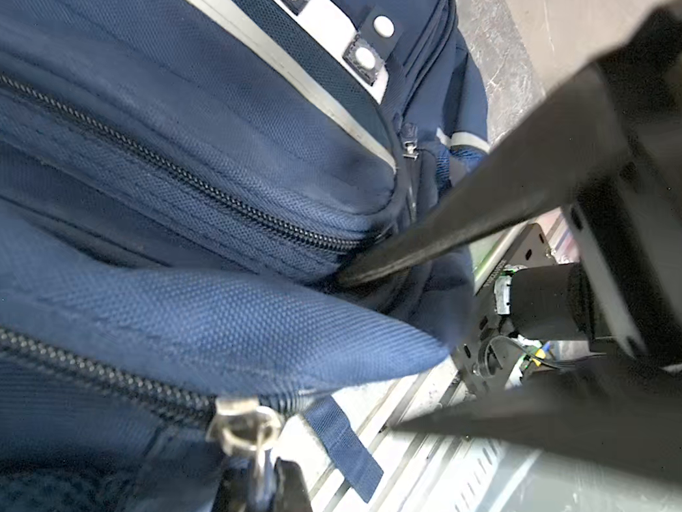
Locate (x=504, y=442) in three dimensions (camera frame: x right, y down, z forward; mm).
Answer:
(38, 42, 115)

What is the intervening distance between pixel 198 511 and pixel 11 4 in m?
0.14

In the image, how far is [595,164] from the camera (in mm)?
101

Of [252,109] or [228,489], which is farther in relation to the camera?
[252,109]

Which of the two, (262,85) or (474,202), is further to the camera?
(262,85)

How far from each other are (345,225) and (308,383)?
0.175ft

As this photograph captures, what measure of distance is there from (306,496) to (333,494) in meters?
0.23

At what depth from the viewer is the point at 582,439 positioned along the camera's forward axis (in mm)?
107

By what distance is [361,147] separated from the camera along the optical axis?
0.526ft

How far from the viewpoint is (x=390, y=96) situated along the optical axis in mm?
227

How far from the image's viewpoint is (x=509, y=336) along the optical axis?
43.9cm

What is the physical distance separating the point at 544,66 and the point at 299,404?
652mm

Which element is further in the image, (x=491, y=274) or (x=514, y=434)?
(x=491, y=274)

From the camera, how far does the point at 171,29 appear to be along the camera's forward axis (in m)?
0.14

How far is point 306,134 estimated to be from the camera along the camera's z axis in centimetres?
15.4

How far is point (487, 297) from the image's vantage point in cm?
43.1

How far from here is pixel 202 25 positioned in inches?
5.66

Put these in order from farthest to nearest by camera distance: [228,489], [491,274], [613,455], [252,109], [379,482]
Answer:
1. [491,274]
2. [379,482]
3. [252,109]
4. [613,455]
5. [228,489]

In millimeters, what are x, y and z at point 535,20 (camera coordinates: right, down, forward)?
(242, -283, 612)

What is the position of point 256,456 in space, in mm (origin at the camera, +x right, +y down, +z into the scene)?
(-17, 37, 87)

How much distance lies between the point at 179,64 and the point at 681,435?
0.16m

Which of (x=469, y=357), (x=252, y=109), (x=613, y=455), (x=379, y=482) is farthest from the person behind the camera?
(x=469, y=357)

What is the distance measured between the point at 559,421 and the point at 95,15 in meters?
0.16
